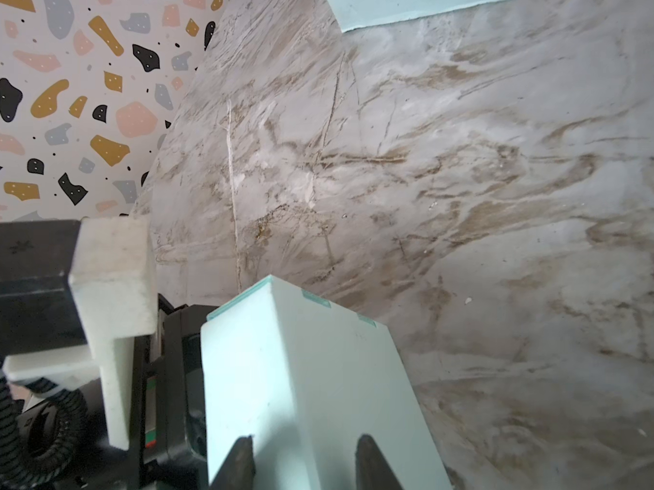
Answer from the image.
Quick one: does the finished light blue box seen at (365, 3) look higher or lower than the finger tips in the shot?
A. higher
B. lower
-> A
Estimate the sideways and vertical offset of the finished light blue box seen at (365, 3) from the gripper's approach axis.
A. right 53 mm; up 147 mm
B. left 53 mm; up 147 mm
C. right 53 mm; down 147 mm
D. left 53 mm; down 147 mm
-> A
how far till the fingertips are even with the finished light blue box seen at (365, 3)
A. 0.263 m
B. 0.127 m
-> A
